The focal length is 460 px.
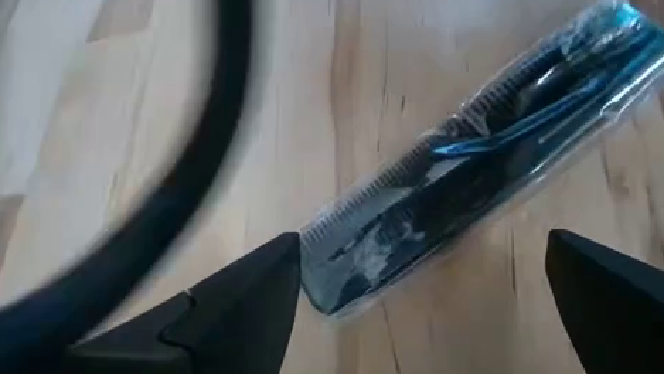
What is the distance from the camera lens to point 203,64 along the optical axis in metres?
0.179

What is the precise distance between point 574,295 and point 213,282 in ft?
0.227

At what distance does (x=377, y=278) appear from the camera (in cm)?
12.1

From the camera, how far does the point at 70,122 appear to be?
191 mm

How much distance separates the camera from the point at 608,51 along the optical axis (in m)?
0.119

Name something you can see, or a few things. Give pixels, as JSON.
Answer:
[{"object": "clear slim packet", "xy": [494, 156]}]

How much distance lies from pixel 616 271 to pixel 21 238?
186 mm

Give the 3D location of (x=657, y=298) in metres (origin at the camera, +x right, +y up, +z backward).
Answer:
(0.050, -0.017, -0.065)

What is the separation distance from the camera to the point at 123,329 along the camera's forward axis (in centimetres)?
6.6

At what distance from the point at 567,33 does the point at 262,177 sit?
104mm

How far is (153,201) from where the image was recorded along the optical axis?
160 mm

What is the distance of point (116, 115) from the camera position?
0.602 ft

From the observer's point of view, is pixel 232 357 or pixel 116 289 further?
pixel 116 289

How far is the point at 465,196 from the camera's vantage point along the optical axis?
11.9 cm

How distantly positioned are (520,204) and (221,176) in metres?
0.094

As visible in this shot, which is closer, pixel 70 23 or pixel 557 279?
pixel 557 279

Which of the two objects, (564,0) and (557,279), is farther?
(564,0)

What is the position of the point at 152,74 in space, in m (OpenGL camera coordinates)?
(-0.070, 0.044, -0.186)
